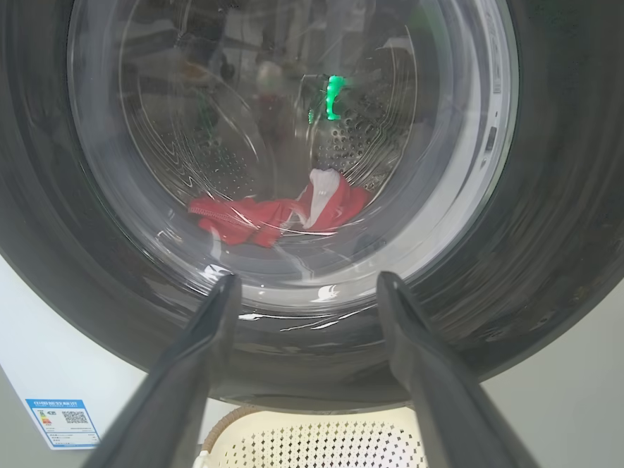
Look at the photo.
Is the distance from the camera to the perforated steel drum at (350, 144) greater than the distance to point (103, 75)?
yes
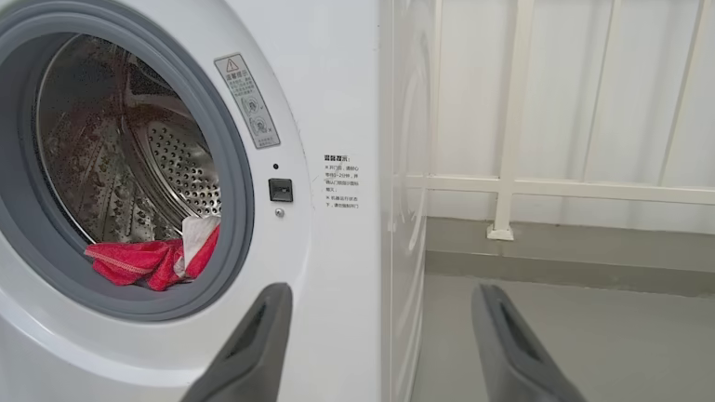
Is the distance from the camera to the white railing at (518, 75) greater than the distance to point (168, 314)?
yes
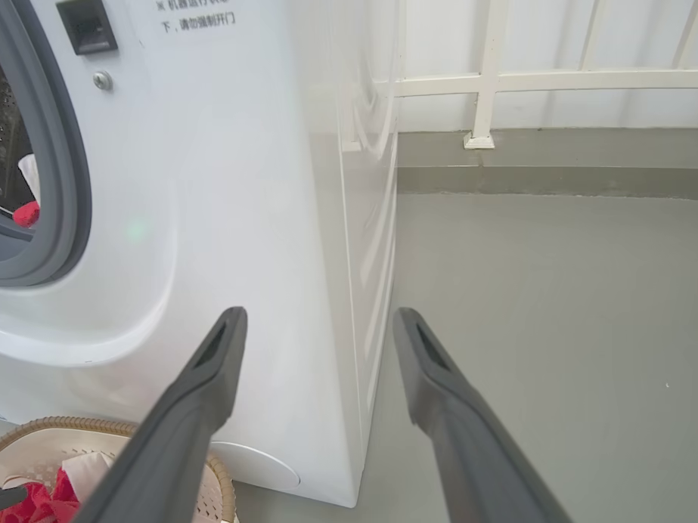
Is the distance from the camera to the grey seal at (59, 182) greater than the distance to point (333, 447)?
no
